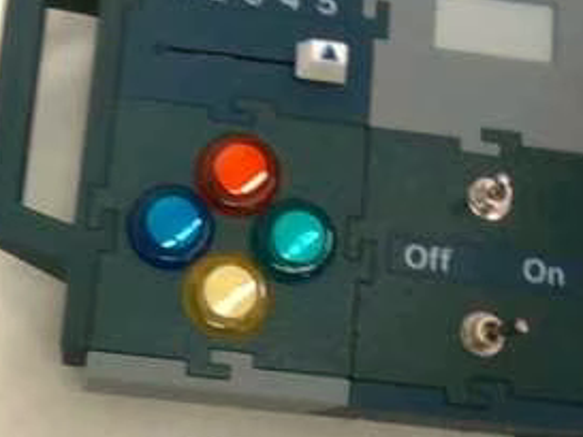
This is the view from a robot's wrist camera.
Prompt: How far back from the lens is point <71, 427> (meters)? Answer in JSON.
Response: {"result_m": 0.406}

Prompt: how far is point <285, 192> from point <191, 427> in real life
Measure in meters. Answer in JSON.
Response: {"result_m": 0.126}

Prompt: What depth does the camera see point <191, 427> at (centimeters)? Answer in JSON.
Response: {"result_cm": 41.9}

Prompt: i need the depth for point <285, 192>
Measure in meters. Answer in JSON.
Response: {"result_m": 0.364}

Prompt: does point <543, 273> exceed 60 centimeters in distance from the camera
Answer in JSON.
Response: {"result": false}

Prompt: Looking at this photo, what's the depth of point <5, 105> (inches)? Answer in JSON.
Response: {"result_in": 13.7}

